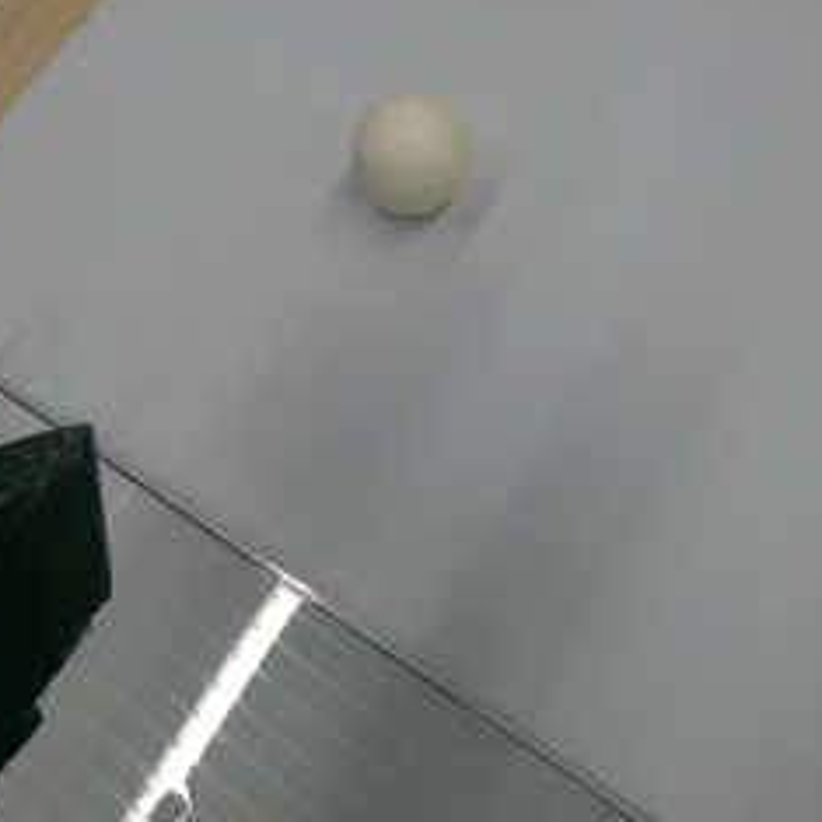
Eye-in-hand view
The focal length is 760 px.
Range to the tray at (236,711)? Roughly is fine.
23cm
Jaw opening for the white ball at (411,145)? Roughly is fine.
4cm
